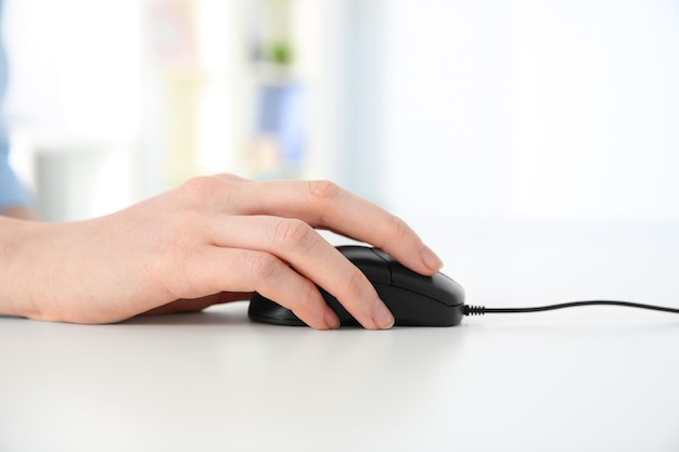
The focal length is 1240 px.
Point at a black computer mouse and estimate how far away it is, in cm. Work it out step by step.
Location: (391, 288)
Opposite edges: (252, 299), (462, 291)
Apparent size = sqrt((462 - 252)**2 + (299 - 291)**2) = 210 px
Real size ~ 11.0 cm
Distance = focal length * real size / apparent size = 1240 * 11.0 / 210 = 65.0 cm
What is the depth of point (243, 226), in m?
0.626
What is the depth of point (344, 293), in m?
0.624
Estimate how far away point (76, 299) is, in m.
0.636
